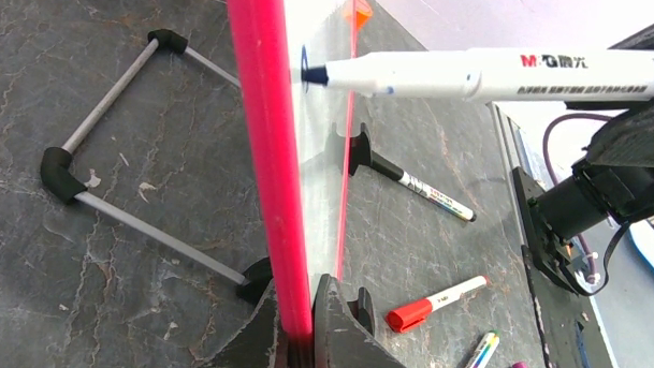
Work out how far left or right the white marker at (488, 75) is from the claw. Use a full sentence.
Lining my fingers up with the white marker at (488, 75) takes a sideways move of 1.4 inches right.
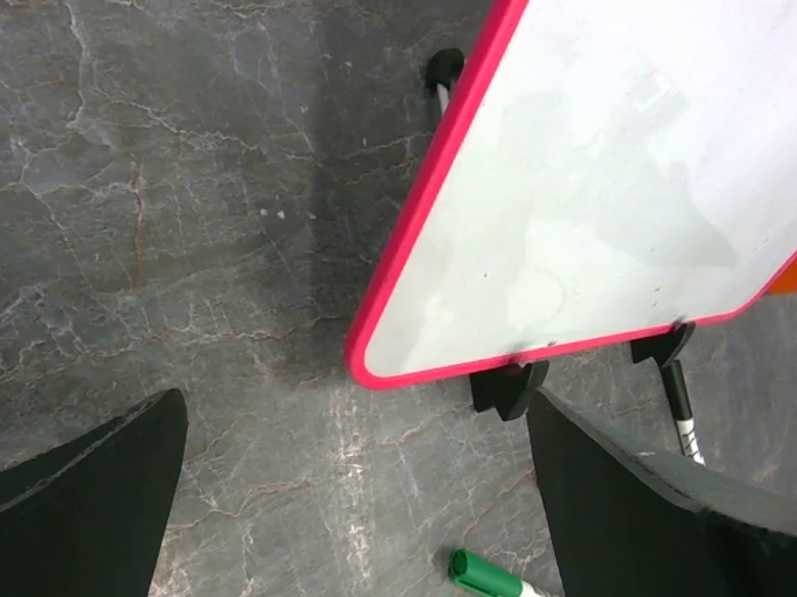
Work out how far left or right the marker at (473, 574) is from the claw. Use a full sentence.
Lining my fingers up with the marker at (473, 574) takes a sideways move of 1.9 inches right.
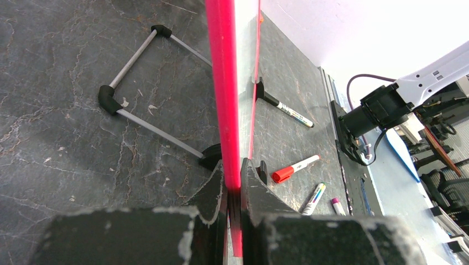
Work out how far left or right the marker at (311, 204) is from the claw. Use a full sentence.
Lining my fingers up with the marker at (311, 204) takes a sideways move of 3.7 inches right.
